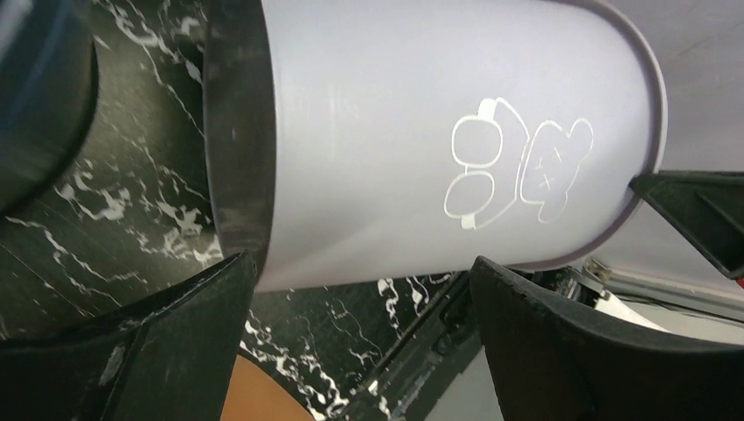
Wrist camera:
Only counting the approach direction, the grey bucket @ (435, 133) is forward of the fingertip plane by 0.065 m.
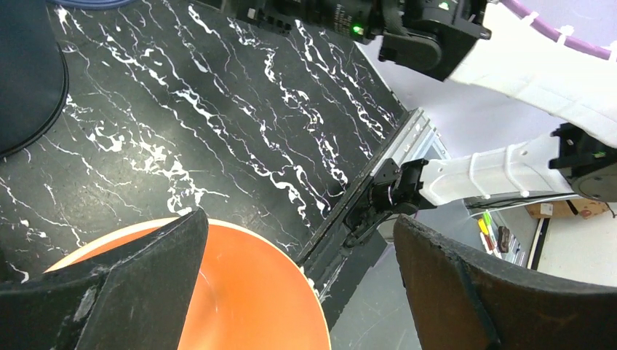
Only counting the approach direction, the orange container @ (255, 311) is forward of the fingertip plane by 0.028 m.
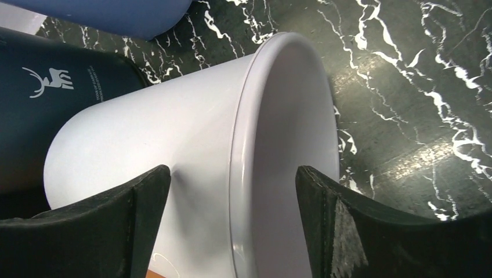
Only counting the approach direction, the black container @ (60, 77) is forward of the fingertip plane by 0.185 m.
